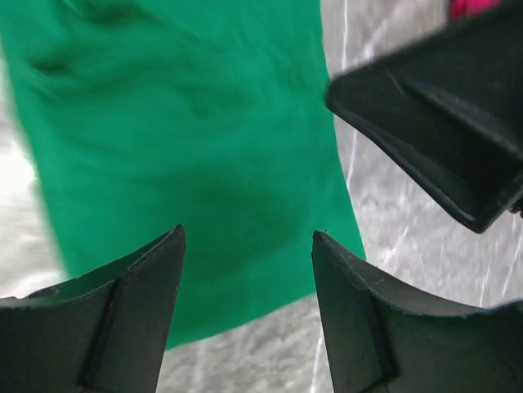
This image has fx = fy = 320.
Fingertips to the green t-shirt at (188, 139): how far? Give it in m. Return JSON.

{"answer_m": 0.093}

